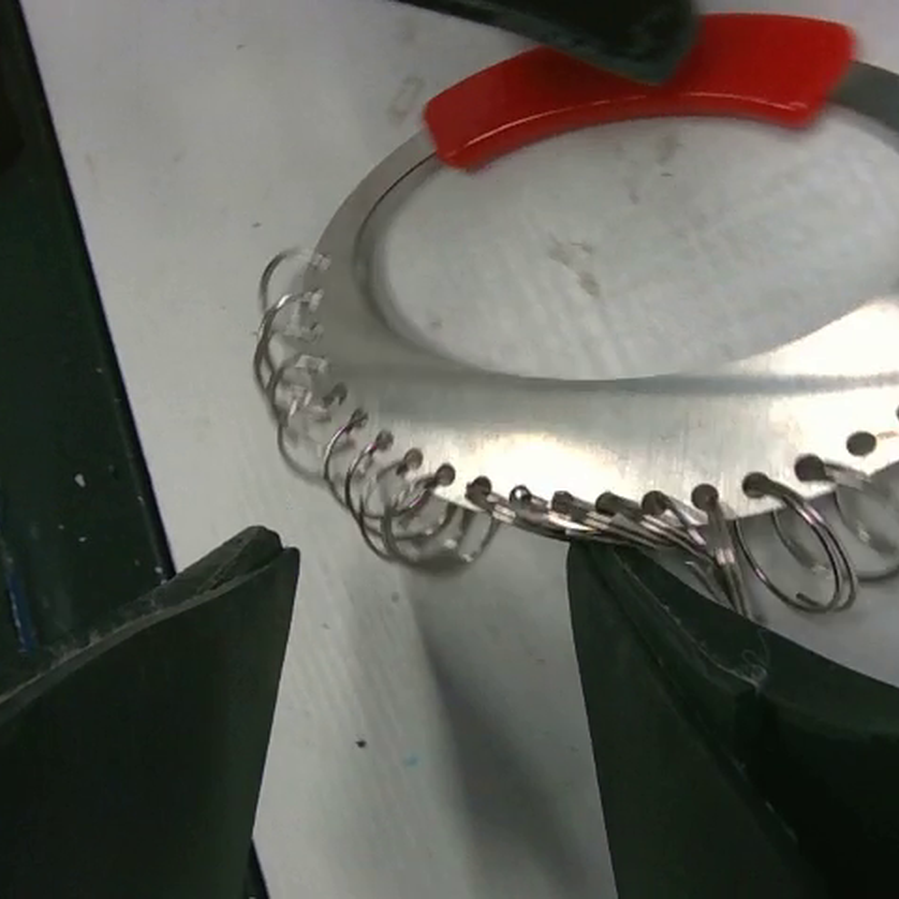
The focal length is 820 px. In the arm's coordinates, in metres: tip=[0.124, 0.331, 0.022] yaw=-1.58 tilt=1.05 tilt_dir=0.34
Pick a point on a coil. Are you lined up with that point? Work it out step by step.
Coil: at (856, 538)
Spot straight below the gripper: (478, 544)
Offset right in the image: about 0.069 m
Offset up in the image: about 0.002 m
Image right, in the arm's axes = (cos(yaw), sin(yaw)) = (cos(-1.58), sin(-1.58)) = (-0.009, -1.000)
Image up, in the arm's axes = (-sin(yaw), cos(yaw)) = (1.000, -0.009)
Move = offset right * image right + offset up * image up = 0.069 * (-0.009, -1.000) + 0.002 * (1.000, -0.009) = (0.001, -0.069) m
New position = tip + move = (0.124, 0.331) + (0.001, -0.069) = (0.125, 0.262) m
Distance to move = sqrt(0.001^2 + (-0.069)^2) = 0.069 m
Lined up (within 0.02 m)? 0.069 >= 0.02, so no
